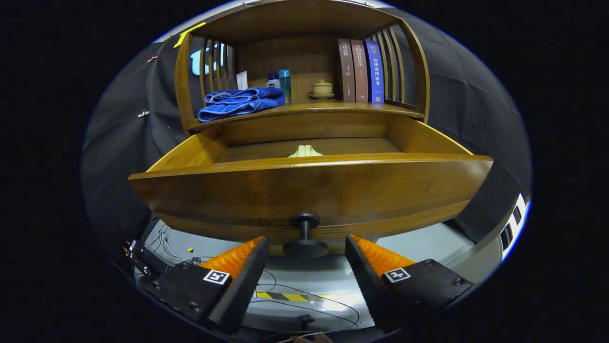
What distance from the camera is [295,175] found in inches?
4.41

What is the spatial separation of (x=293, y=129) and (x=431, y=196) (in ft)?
1.204

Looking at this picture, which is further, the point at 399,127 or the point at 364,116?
the point at 364,116

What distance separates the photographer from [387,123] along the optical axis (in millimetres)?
378

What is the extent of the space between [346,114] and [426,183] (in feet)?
1.051

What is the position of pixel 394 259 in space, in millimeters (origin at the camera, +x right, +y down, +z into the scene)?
(63, 68, 84)

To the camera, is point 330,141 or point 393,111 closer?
point 393,111

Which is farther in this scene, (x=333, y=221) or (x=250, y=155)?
(x=250, y=155)

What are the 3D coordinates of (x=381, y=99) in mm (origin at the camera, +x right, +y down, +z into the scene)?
(220, -268, 367)

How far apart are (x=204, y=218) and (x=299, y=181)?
0.127 m

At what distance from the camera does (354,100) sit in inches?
15.48

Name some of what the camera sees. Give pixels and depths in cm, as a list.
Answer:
- countertop (333, 108): 25.0 cm
- folded blue towel (240, 101): 27.4 cm

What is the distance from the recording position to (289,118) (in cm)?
38.0

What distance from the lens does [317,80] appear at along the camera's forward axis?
48.6 cm

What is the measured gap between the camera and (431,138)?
22.5 cm

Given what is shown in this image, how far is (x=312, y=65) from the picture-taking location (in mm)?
442

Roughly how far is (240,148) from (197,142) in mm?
141

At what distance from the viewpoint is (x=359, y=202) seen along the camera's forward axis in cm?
12.7
